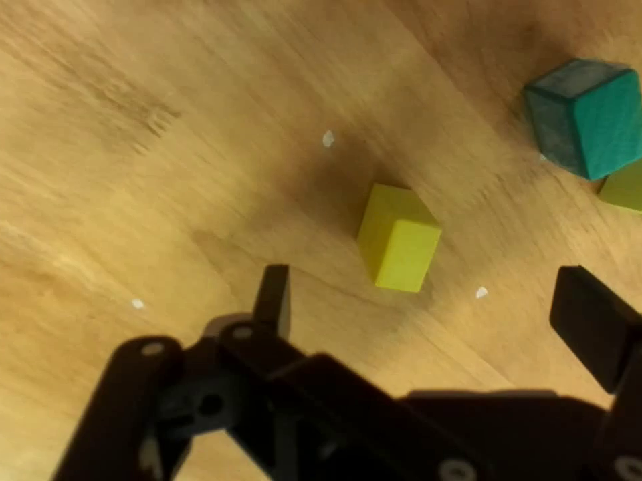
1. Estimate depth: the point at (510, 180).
It's 8.2 in away.
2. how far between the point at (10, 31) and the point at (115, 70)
Somewhere around 1.3 in.
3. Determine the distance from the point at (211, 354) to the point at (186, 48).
The distance is about 4.4 in.
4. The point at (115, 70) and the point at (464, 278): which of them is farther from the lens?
The point at (464, 278), it's more distant.
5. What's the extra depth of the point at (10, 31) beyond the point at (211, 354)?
Estimated 2.0 in.
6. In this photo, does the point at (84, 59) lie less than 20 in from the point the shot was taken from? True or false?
true
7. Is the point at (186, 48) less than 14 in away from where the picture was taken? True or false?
true
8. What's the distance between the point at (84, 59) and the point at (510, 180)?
Somewhere around 6.7 in.
